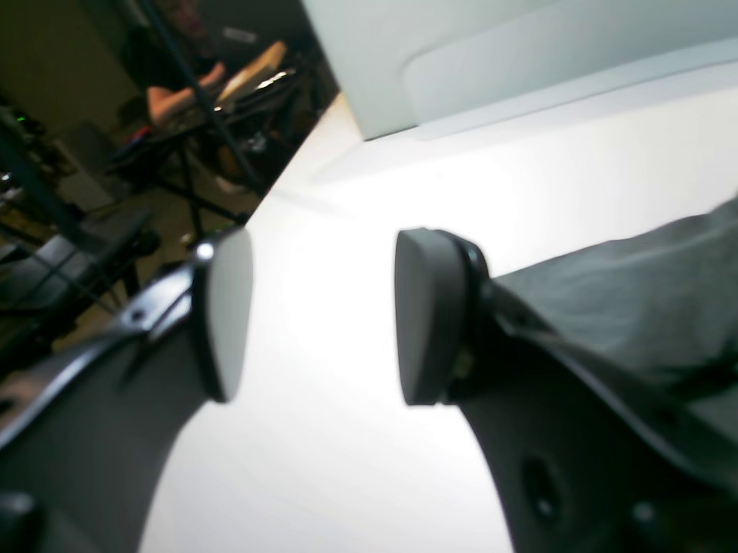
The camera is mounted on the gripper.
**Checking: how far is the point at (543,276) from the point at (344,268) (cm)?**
21.2

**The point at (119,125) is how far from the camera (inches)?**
154.6

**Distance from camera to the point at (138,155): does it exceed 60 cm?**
Yes.

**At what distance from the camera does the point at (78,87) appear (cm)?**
370.4

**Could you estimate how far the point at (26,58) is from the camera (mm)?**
3503

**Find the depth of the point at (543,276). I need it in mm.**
340

